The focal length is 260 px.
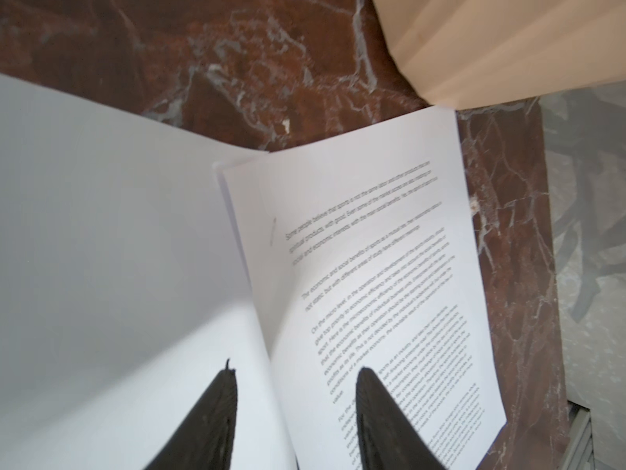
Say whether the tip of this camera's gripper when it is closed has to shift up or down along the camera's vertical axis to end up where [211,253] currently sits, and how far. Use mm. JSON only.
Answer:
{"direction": "up", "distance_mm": 42}

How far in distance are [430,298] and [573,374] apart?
43.5 cm

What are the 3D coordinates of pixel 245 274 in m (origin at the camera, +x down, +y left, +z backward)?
(0.018, 0.033, -0.126)

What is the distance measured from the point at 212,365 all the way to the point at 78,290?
0.060 metres

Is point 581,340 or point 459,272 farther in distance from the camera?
point 581,340

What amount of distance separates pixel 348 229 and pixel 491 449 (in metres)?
0.276

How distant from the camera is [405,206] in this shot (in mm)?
191

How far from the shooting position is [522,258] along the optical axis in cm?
30.5

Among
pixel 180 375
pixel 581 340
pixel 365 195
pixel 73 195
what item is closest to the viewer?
pixel 73 195

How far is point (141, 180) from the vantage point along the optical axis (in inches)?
3.96

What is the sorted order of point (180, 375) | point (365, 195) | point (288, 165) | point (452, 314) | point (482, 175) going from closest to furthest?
point (180, 375)
point (288, 165)
point (365, 195)
point (452, 314)
point (482, 175)

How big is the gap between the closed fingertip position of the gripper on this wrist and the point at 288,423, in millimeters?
65

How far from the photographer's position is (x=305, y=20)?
0.464 feet

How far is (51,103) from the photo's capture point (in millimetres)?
85

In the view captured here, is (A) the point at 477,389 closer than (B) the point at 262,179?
No

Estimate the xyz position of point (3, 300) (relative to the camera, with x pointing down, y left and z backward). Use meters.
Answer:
(0.020, 0.102, -0.080)

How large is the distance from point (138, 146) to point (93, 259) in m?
0.044

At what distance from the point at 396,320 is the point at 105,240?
175mm

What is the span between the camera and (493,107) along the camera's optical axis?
26.1 centimetres

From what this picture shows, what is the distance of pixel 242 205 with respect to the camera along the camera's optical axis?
0.124 meters

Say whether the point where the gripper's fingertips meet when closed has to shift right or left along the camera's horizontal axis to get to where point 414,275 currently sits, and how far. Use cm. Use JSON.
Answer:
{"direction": "right", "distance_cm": 8.0}

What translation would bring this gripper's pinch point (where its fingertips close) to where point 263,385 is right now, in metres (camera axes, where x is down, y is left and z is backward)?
(0.022, 0.019, -0.037)

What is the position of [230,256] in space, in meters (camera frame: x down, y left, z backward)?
(0.009, 0.039, -0.122)

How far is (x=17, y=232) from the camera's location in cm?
8.1

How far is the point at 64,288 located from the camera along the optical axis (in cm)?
8.8

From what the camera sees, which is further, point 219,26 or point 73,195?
point 219,26

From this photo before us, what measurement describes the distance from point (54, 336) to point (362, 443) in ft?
0.367
